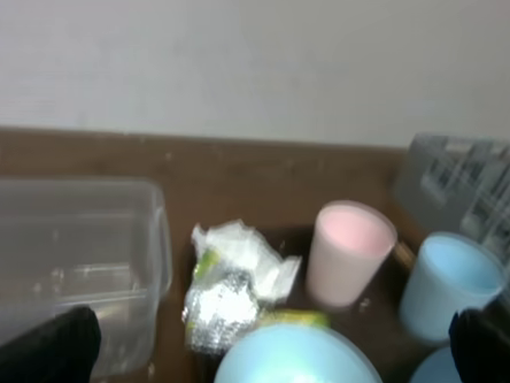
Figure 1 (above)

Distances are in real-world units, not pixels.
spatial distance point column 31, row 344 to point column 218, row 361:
26 centimeters
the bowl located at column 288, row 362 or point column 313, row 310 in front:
the bowl located at column 288, row 362
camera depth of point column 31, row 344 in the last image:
7 centimeters
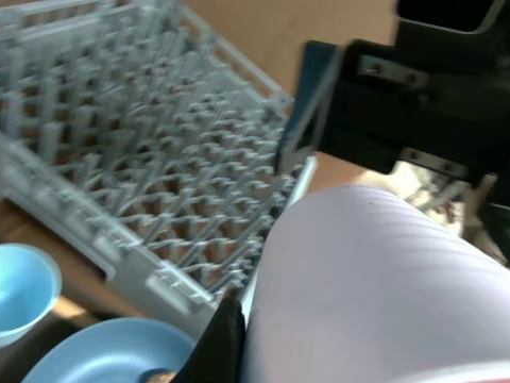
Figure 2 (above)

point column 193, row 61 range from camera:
70 centimeters
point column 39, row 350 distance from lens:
33 centimeters
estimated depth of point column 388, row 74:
19 centimeters
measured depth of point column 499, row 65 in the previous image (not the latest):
70 centimeters
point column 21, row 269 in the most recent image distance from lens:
30 centimeters
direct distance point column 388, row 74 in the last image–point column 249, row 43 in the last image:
73 centimeters
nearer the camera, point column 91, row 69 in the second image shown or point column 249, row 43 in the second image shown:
point column 91, row 69 in the second image shown
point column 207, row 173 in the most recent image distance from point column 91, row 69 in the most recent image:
25 centimeters
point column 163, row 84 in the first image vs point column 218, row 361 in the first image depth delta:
28 centimeters
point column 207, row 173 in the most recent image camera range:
58 centimeters
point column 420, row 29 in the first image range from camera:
62 centimeters
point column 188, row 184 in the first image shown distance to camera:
52 centimeters
